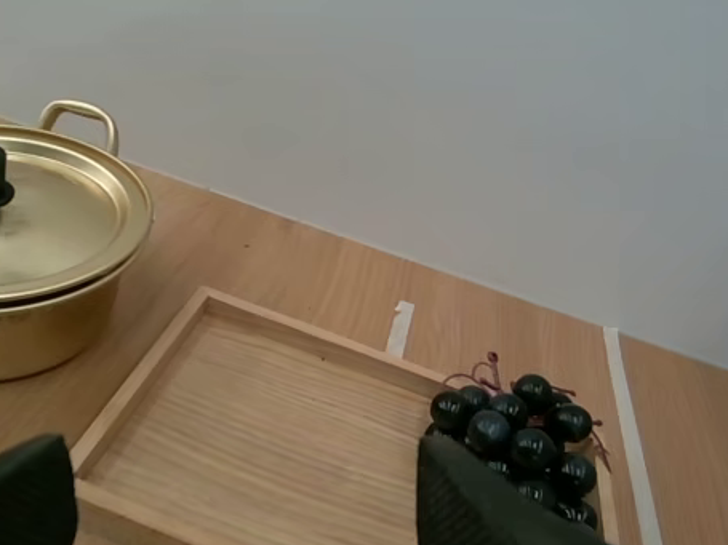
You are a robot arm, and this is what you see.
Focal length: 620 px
Question: distance from camera to the spot at pixel column 661, row 389? Reply in plain English.
Answer: It's about 47.1 cm away.

Question: How far away does the spot at pixel column 194, row 275 sit from the point where this was shot? Reply in plain English.
Answer: 42.7 cm.

Question: Is the separation between the spot at pixel column 458, row 363 and the camera under 100 cm?
Answer: Yes

Question: Checking: how far is the spot at pixel column 460, row 243 from my camera right now? Reply in plain English.
Answer: About 50.2 cm.

Question: In this photo, does the spot at pixel column 264, row 298 lie less than 20 cm from the point the shot was taken from?
Answer: No

Question: depth of the spot at pixel column 29, row 39
Reply in plain English.
Answer: Estimated at 48.1 cm.

Question: Tell me how far into the scene the spot at pixel column 456, row 531 sits, measured from the camera. Reply in plain English.
Answer: The camera is 9.1 cm from the spot at pixel column 456, row 531.

